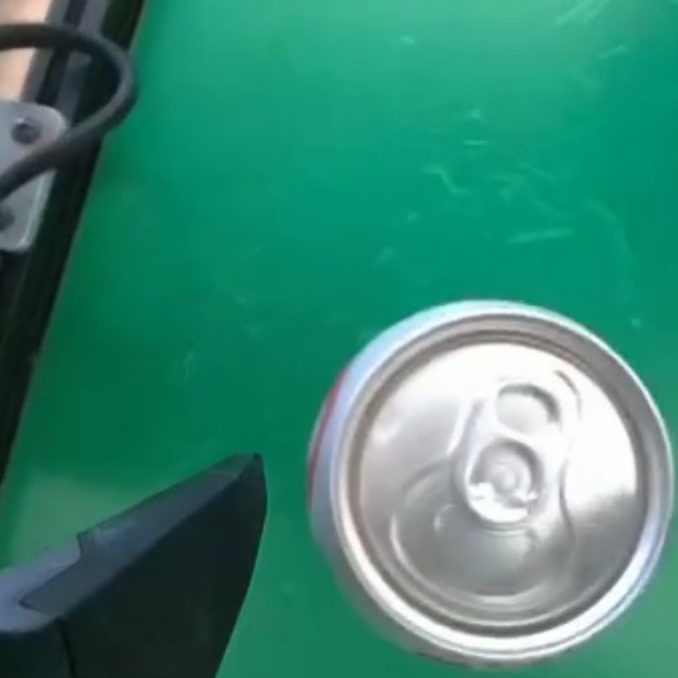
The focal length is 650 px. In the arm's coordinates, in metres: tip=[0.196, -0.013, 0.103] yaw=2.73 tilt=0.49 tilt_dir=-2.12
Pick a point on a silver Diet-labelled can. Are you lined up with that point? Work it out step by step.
Silver Diet-labelled can: pixel (491, 451)
Spot straight below the gripper: (496, 483)
Offset right in the picture ≈ -0.001 m
Offset up in the picture ≈ 0.005 m
Picture right, in the arm's axes = (cos(yaw), sin(yaw)) = (cos(2.73), sin(2.73)) = (-0.916, 0.400)
Picture up, in the arm's axes = (-sin(yaw), cos(yaw)) = (-0.400, -0.916)
Move = offset right × picture right + offset up × picture up = -0.001 × (-0.916, 0.400) + 0.005 × (-0.400, -0.916) = (-0.001, -0.005) m
Target = tip + move = (0.196, -0.013) + (-0.001, -0.005) = (0.195, -0.018) m
Length of the move = √((-0.001)² + (-0.005)²) = 0.005 m
Lined up (within 0.02 m)? 0.005 < 0.02, so yes
